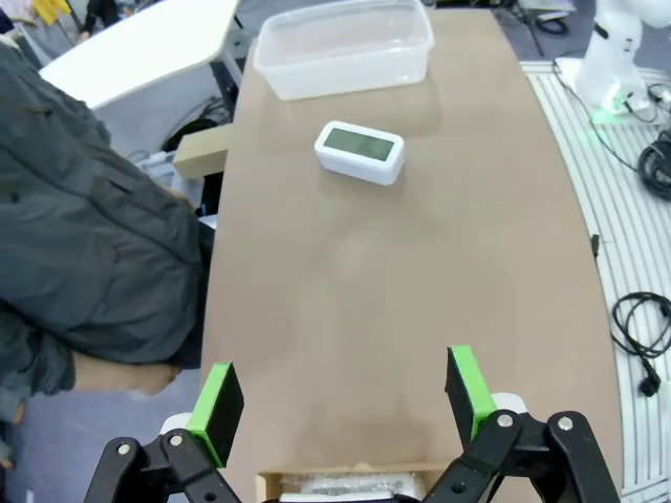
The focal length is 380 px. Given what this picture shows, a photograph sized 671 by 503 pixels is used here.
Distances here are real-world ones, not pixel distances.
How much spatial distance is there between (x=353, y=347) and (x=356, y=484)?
0.186m

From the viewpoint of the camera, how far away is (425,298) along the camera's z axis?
1.681 feet

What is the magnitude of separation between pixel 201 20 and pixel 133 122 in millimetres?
1691

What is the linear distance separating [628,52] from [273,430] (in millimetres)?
995

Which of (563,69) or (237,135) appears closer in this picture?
(237,135)

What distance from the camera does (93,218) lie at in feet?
1.682

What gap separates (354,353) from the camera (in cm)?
50.0

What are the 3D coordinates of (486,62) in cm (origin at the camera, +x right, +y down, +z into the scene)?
(30.3, -39.9, 66.8)

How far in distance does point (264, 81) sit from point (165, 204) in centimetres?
33.8

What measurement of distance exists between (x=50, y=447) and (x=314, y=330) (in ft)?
6.738

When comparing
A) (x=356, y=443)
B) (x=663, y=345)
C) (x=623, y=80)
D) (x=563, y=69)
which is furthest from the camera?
(x=563, y=69)

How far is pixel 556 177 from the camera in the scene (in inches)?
21.43

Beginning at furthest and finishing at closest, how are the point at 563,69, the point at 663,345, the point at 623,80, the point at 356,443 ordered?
the point at 563,69
the point at 623,80
the point at 663,345
the point at 356,443

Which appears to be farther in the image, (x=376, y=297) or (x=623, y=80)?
(x=623, y=80)

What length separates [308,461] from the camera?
0.453 meters

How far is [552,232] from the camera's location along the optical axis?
511 millimetres

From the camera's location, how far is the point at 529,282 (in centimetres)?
49.0

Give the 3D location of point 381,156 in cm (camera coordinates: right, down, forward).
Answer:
(6.4, -15.3, 56.2)

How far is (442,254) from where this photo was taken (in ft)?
1.748

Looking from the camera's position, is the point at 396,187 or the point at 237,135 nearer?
the point at 396,187

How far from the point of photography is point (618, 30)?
53.2cm

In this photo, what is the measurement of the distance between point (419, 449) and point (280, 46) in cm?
79.0

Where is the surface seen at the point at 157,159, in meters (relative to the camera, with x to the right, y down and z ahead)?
(-0.970, -0.525, 1.843)
